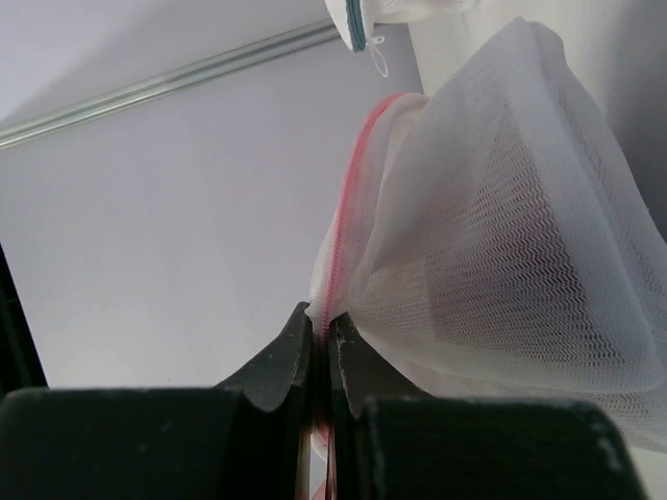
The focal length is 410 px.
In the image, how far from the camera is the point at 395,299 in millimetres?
163

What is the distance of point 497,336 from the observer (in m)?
0.150

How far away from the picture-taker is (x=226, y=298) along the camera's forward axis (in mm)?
821

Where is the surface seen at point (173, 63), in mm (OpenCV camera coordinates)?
(-294, -350, 744)

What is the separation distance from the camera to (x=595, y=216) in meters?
0.129

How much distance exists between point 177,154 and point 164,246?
0.605ft

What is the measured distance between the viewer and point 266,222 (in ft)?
2.603

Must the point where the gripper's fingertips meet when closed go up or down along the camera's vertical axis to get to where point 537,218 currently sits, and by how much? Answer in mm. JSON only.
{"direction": "up", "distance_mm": 32}

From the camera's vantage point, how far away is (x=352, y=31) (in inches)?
11.77

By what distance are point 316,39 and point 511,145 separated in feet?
2.266

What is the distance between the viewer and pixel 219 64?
29.34 inches

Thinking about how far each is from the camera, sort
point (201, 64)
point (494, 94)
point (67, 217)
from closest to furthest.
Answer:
point (494, 94) < point (201, 64) < point (67, 217)

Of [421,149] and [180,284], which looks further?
[180,284]

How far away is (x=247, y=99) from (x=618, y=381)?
29.92 inches

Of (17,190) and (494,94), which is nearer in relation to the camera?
(494,94)

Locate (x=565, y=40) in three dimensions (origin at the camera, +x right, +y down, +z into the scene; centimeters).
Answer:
(12.6, -11.6, 21.9)

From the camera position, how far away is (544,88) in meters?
0.138

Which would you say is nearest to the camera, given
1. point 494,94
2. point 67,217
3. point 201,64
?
point 494,94

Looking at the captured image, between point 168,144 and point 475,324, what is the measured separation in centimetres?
77.8

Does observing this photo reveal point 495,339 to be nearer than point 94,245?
Yes

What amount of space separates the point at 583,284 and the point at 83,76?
2.870 ft

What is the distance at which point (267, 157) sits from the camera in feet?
2.549

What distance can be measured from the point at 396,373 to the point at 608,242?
0.092 metres

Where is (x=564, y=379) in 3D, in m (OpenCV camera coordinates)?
(0.081, 0.044, 0.142)

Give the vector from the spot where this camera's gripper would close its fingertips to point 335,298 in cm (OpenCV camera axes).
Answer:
(0.4, -0.7, -2.8)

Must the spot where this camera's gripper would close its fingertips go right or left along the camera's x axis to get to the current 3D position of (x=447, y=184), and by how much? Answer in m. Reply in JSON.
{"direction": "right", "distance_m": 0.047}

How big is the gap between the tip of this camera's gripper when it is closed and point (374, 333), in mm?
25
